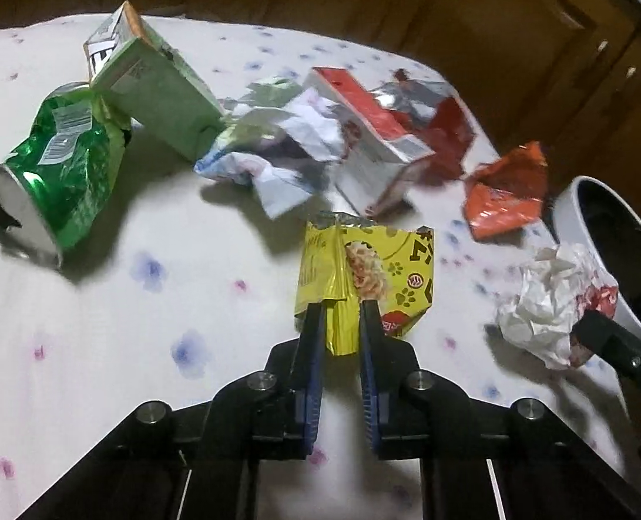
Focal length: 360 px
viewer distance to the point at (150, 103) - 5.7 in
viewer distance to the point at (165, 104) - 5.9 in
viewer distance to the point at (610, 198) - 12.7 in
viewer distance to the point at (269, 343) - 6.0 in
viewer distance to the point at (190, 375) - 5.3 in
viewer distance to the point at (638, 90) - 15.8 in
